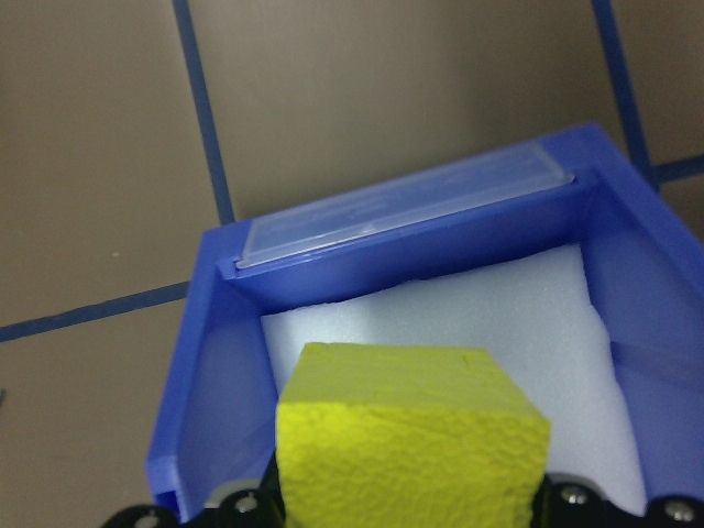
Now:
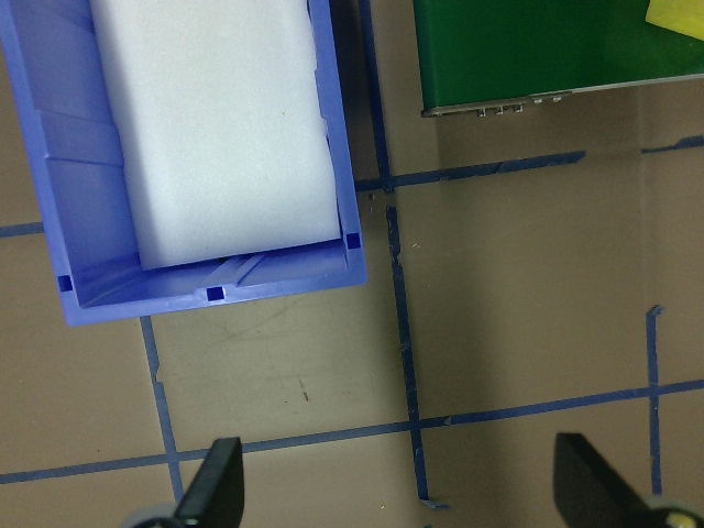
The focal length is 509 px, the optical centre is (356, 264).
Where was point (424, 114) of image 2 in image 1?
out of view
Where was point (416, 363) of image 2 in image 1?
out of view
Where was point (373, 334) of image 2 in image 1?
out of view
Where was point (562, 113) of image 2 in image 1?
out of view
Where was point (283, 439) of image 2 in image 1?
out of view
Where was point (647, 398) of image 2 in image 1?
out of view
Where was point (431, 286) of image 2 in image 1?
out of view
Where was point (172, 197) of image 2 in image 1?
out of view
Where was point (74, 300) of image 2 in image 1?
out of view
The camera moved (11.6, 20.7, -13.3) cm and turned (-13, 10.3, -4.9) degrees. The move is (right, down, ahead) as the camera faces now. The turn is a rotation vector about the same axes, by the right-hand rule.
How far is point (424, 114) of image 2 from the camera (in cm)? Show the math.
Match in image 1: out of view, so can't triangulate
Estimated depth ≈ 39.4 cm
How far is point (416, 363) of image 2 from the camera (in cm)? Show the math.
Match in image 1: out of view, so can't triangulate
Estimated depth ≈ 49.0 cm
